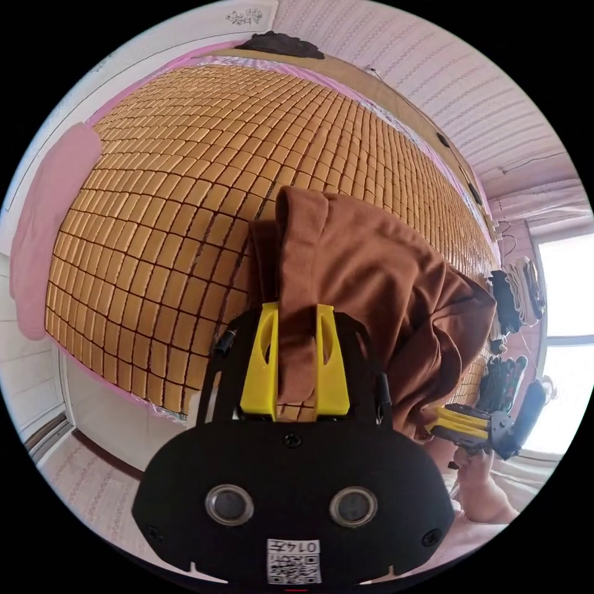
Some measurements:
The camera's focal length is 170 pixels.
Say the depth of the spot at (159, 292). Use a full sentence.
The estimated depth of the spot at (159, 292) from the camera is 17.1 cm.
What is the distance between the camera and the spot at (155, 355)? Use a full sentence.
The spot at (155, 355) sits 16.6 cm from the camera.
I'd like the distance from the camera to the spot at (409, 165). Use a full sentence.
The spot at (409, 165) lies at roughly 35.8 cm from the camera.
Okay, the spot at (318, 156) versus the spot at (177, 331): which one's closer to the camera? Use a full sentence.
Comparing the spot at (318, 156) with the spot at (177, 331), the nearer to the camera is the spot at (177, 331).
For this image, is the spot at (231, 365) less than 10 cm away from the camera? Yes or no?
yes
